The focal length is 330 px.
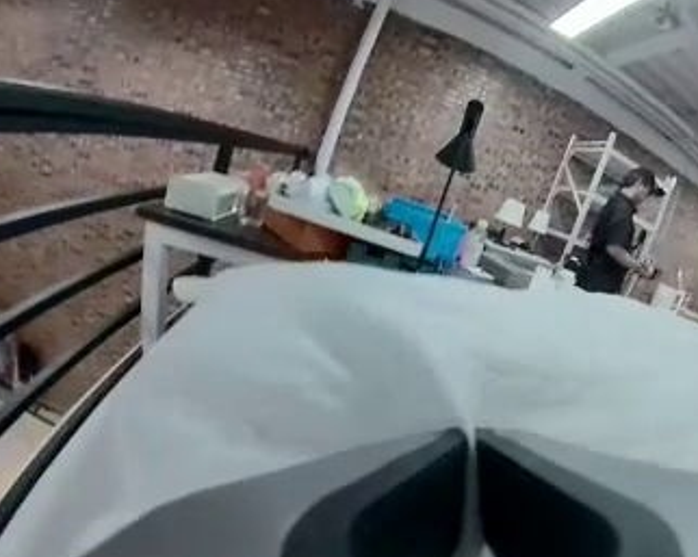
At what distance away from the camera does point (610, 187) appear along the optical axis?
8.464 ft

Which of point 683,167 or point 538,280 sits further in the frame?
point 683,167

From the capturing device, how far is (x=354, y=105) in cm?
268.9

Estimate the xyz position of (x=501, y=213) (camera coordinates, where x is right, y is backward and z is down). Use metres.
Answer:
(1.085, -2.167, -0.482)

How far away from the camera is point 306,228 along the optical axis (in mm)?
805

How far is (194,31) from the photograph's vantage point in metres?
2.59

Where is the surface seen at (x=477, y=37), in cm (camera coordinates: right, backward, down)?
(100.8, -237.4, -218.6)

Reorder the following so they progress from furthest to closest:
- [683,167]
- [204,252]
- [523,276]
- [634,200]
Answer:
[683,167] → [634,200] → [523,276] → [204,252]

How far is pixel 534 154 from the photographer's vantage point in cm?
264.7

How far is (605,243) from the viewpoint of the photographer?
1.57 meters

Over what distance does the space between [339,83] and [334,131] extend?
17.97 inches

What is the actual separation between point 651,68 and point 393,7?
2523mm

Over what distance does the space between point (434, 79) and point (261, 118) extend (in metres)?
1.54

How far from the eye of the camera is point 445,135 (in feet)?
8.82

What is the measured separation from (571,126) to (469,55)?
123.3 centimetres

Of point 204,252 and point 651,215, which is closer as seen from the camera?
point 204,252

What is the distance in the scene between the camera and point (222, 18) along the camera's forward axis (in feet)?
8.33
